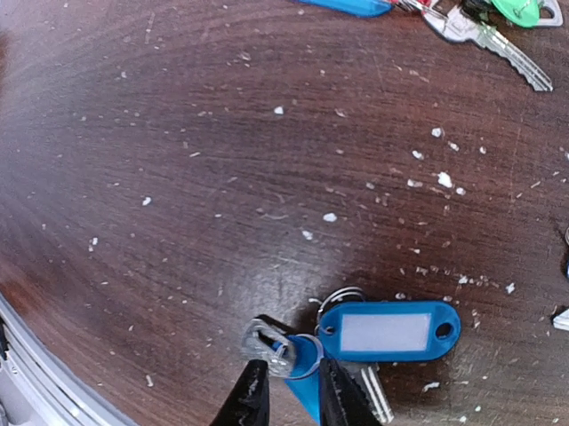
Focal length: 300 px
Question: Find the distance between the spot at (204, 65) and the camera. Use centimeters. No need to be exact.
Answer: Approx. 11 centimeters

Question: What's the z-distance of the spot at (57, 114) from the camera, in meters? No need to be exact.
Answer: Approx. 0.15 meters

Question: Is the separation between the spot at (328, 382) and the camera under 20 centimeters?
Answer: Yep

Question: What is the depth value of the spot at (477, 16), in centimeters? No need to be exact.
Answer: Approx. 8 centimeters

